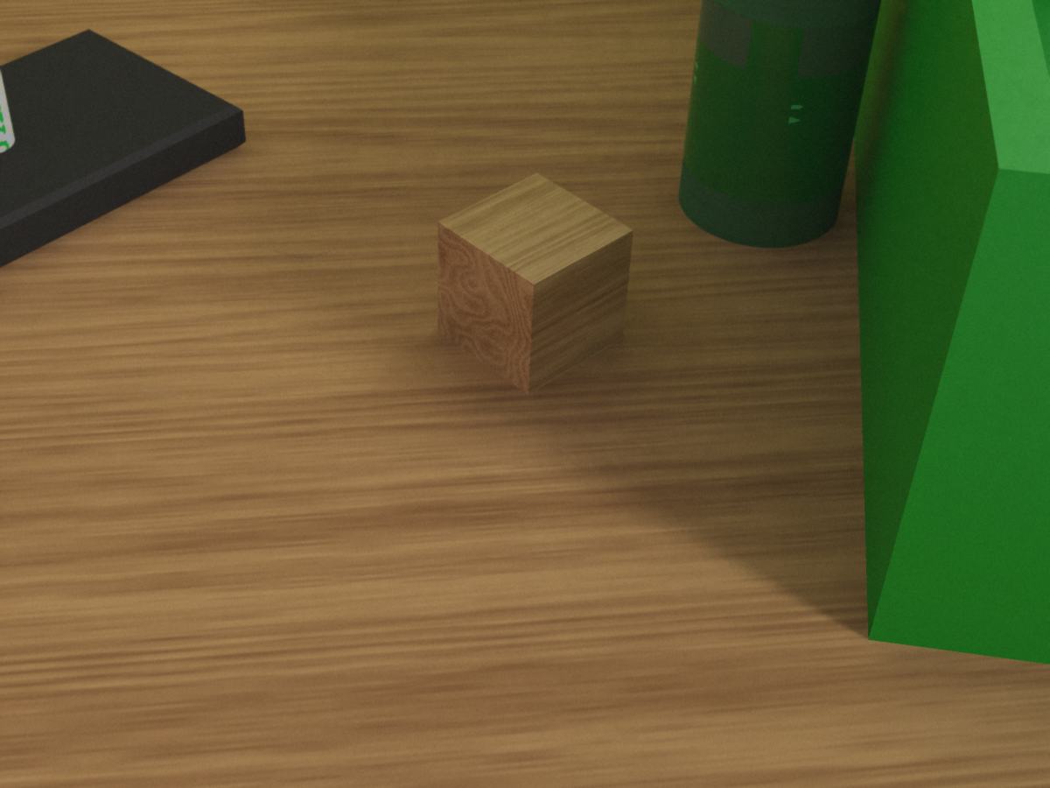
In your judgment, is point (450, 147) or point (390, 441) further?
point (450, 147)

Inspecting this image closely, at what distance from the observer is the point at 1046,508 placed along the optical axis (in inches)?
11.89

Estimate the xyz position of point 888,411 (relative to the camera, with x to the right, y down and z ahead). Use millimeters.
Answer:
(82, 4, 345)

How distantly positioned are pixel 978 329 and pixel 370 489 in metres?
0.151

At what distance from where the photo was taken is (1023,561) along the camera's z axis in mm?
312

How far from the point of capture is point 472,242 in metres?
0.381

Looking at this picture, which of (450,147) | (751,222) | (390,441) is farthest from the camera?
(450,147)

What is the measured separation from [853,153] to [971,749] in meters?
0.229

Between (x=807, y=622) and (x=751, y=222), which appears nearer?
(x=807, y=622)

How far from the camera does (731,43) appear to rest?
41.0cm

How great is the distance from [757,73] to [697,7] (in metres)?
0.158

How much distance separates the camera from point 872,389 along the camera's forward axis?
37.6 centimetres

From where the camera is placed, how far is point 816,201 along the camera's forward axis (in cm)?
43.9

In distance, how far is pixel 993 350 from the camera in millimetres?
280

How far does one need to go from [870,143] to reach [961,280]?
0.179 metres

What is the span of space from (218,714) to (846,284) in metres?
0.217

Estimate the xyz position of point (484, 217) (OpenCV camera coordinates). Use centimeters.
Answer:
(-1.0, -4.5, 39.0)

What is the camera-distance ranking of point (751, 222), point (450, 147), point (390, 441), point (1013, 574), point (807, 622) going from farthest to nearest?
1. point (450, 147)
2. point (751, 222)
3. point (390, 441)
4. point (807, 622)
5. point (1013, 574)

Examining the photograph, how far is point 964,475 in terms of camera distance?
0.300 m

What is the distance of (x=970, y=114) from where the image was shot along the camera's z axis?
0.288 m

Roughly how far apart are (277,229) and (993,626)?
229mm

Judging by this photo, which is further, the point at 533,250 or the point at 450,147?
the point at 450,147

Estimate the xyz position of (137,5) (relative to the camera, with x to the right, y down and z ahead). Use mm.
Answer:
(-137, -138, 544)
